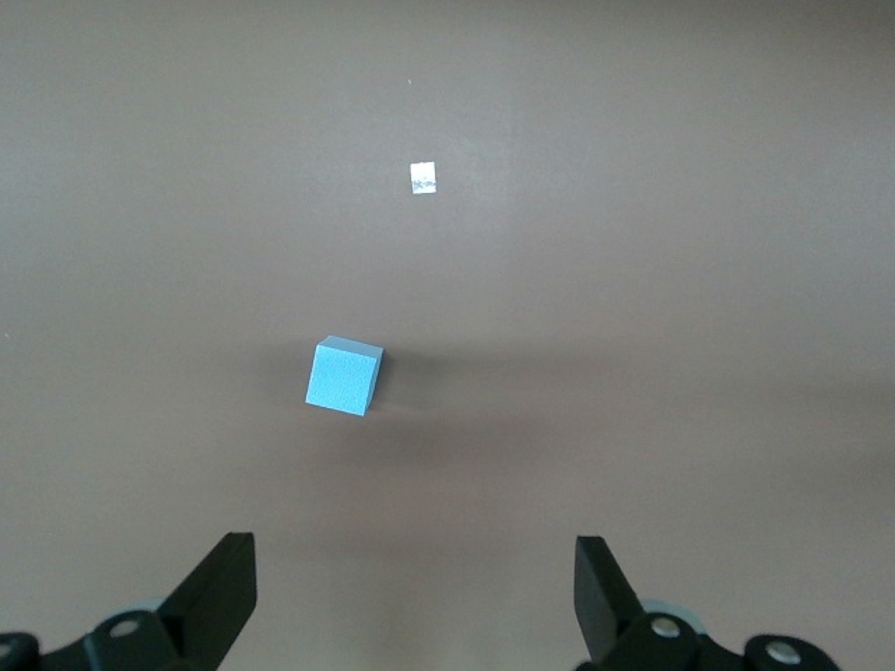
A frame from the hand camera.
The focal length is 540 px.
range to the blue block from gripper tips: 15.0 inches
